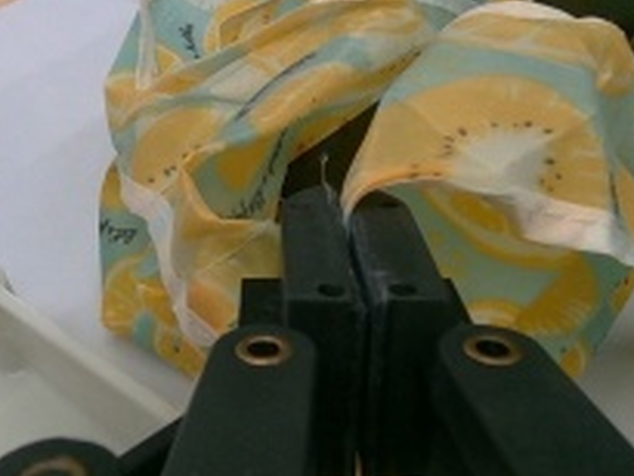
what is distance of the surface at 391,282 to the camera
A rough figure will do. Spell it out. eight centimetres
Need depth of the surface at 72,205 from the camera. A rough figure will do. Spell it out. twenty-eight centimetres
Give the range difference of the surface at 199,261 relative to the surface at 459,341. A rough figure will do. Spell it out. eight centimetres
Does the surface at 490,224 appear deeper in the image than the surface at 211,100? no
